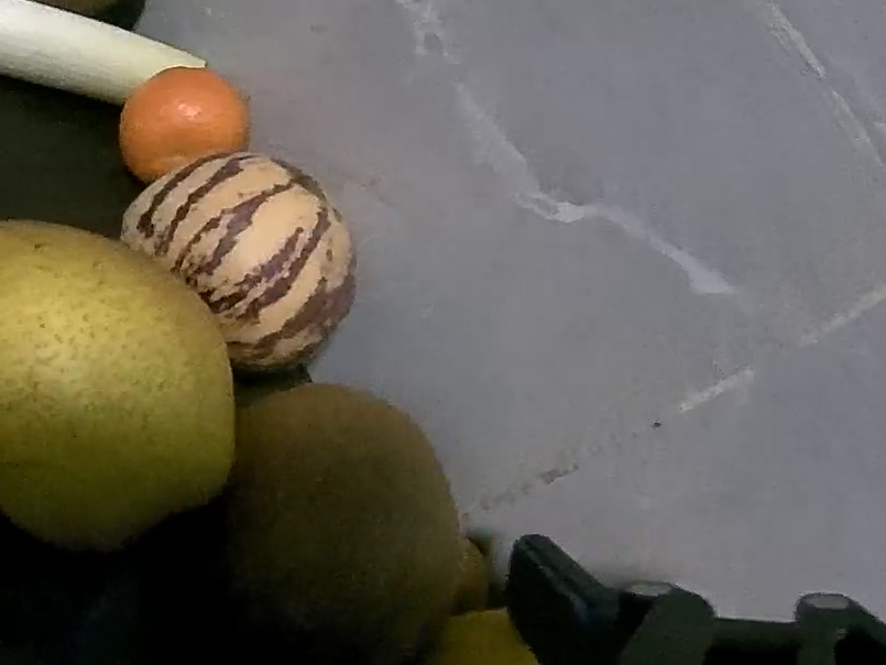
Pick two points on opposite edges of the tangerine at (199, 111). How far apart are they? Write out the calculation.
Real size ≈ 3.2 cm
Opposite edges: (119, 141), (243, 96)
Apparent size = √((243 - 119)² + (141 - 96)²) = 132 px
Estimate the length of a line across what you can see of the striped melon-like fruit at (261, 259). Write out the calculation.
Real size ≈ 4.7 cm
Opposite edges: (180, 167), (329, 337)
Apparent size = √((329 - 180)² + (337 - 167)²) = 226 px
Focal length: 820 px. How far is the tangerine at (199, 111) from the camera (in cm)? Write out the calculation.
Distance from the camera = focal length · real size / apparent size = 820 · 3.2 / 132 = 19.9 cm
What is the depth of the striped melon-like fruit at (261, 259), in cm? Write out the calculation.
Distance from the camera = focal length · real size / apparent size = 820 · 4.7 / 226 = 17.1 cm
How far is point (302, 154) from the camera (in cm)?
19.3
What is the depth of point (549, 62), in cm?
13.9
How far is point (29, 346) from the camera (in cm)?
11.9
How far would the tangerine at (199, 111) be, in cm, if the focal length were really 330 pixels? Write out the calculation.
Distance from the camera = focal length · real size / apparent size = 330 · 3.2 / 132 = 8.0 cm
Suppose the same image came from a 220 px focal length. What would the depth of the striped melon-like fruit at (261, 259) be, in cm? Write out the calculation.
Distance from the camera = focal length · real size / apparent size = 220 · 4.7 / 226 = 4.6 cm
